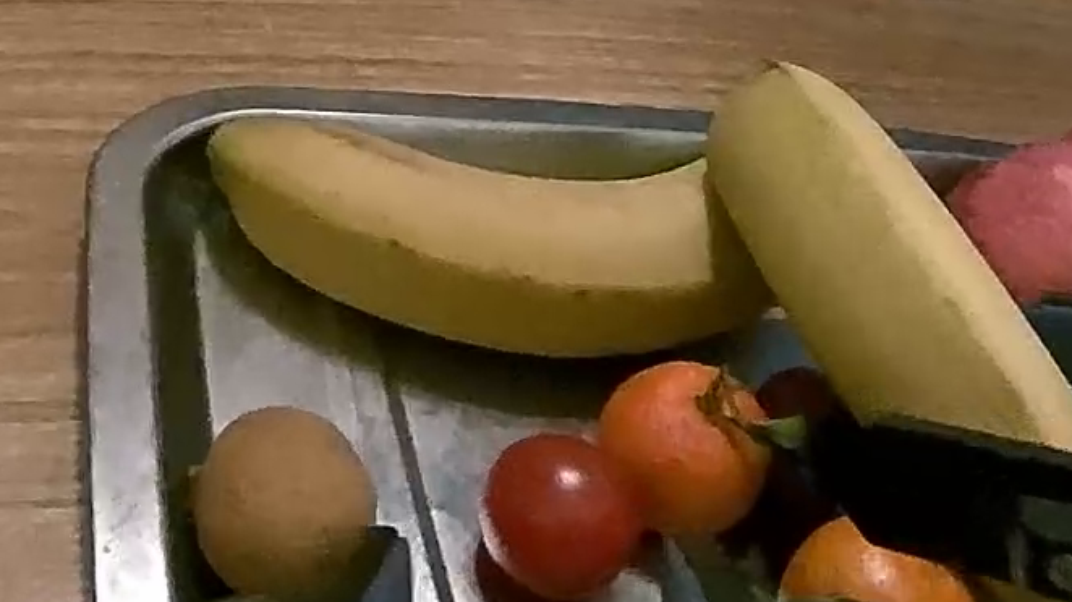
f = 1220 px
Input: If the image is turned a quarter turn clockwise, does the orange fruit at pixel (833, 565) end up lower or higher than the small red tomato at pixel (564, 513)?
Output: Lower.
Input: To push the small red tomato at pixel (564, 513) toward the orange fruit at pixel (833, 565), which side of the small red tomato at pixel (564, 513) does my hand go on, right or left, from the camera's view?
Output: Left.
